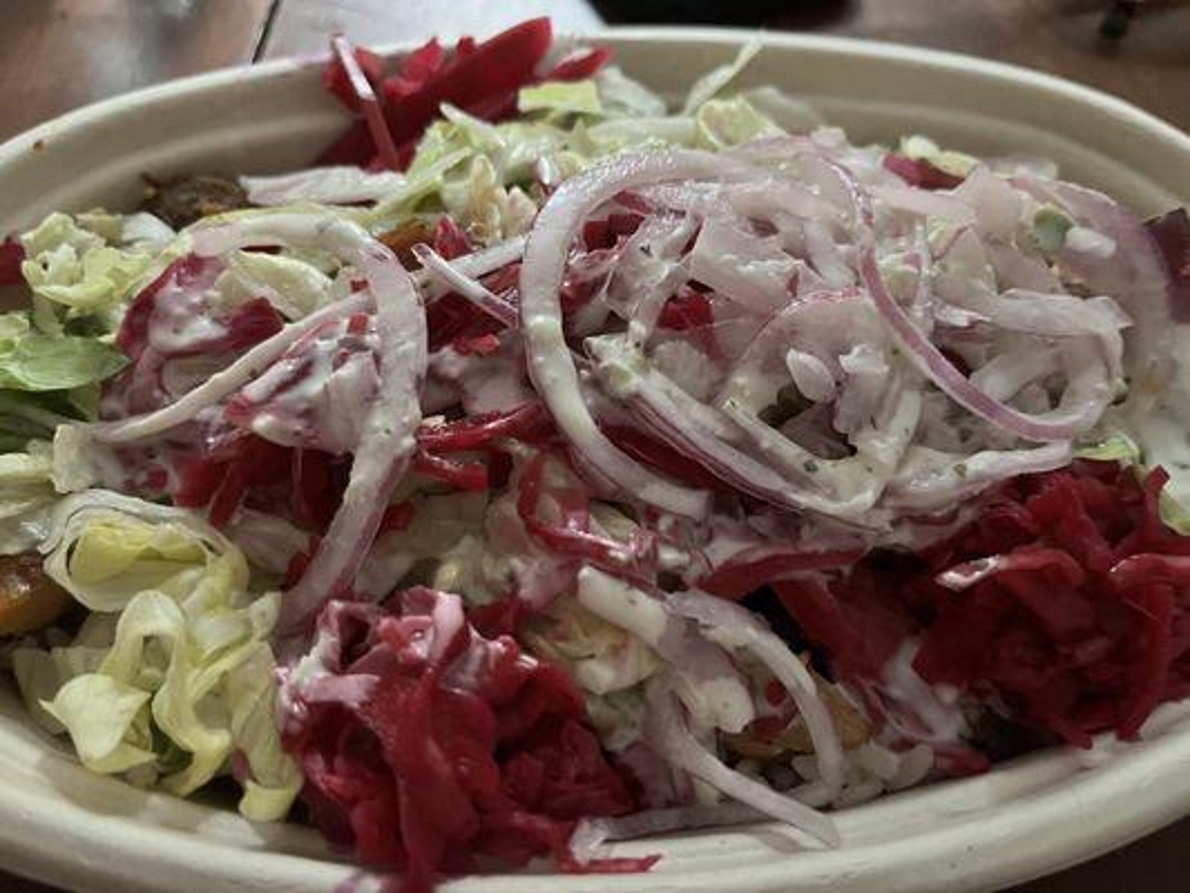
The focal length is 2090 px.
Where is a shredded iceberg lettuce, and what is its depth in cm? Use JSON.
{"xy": [161, 653], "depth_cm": 31.8}
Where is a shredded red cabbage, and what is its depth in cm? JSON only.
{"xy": [449, 83], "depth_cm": 42.5}
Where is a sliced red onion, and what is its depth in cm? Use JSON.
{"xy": [385, 407], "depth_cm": 32.2}
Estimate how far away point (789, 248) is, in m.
0.34
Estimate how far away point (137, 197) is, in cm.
40.8
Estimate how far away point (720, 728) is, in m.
0.32
